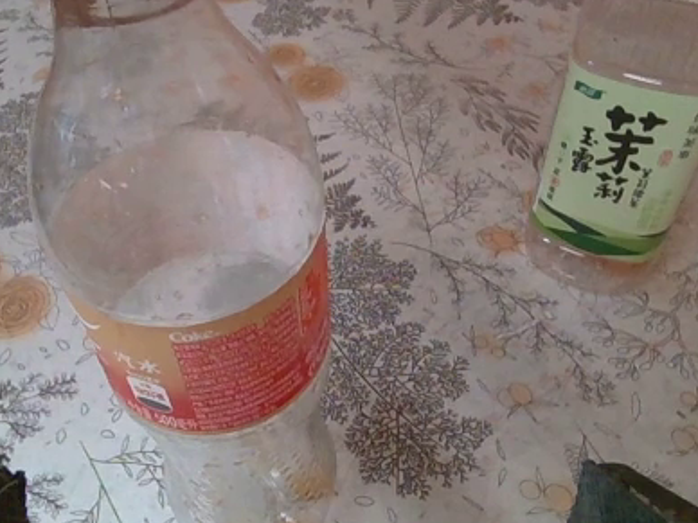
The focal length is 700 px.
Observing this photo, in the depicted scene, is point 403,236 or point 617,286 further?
point 403,236

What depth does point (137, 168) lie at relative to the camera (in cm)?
12.2

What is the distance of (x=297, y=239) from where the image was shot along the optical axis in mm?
144

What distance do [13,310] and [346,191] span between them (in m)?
0.188

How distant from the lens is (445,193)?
395 millimetres

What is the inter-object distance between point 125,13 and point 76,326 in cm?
25.7

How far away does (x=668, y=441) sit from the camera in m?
0.296

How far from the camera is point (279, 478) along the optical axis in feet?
0.733

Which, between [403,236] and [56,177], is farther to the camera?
[403,236]

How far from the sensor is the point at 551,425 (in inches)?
11.82

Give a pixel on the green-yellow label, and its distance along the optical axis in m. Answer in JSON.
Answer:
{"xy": [621, 164], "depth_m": 0.287}

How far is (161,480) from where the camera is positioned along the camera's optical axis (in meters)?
0.282

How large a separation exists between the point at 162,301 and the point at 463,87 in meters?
0.364

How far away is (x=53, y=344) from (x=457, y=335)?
7.59 inches

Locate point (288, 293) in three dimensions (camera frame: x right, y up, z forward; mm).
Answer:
(-13, -7, 147)

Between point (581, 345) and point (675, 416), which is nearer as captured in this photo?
point (675, 416)

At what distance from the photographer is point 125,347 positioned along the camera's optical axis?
0.479 ft

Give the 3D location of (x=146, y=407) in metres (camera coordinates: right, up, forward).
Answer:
(-0.049, -0.035, 0.165)
